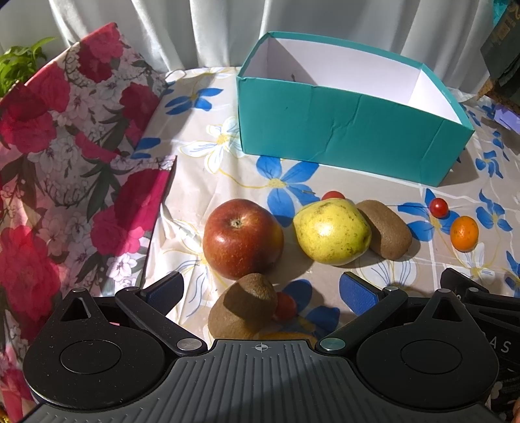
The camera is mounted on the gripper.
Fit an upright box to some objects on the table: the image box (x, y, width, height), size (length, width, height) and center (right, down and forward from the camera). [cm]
red apple: [202, 199, 82, 81], [6.1, 5.9, 5.4], [-1.5, 3.2, 20.8] cm
yellow green pear: [293, 198, 78, 68], [6.1, 5.0, 5.7], [6.0, 2.4, 21.1] cm

